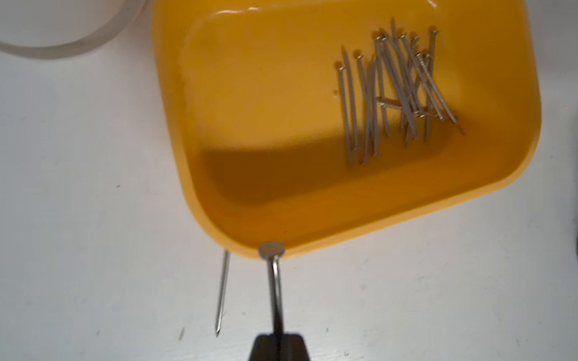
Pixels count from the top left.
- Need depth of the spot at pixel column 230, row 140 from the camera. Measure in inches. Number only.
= 9.6
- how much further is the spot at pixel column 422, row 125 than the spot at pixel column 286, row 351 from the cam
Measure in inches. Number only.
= 7.9
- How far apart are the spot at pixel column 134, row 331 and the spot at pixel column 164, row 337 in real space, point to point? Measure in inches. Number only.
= 0.8
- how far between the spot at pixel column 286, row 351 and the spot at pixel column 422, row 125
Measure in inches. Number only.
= 9.6
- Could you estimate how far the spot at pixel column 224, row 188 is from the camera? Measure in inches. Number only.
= 9.7
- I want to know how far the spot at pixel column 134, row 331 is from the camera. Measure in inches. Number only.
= 9.3
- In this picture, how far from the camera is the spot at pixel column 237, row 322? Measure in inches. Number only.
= 10.1
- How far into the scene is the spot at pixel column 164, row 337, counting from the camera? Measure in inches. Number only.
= 9.6
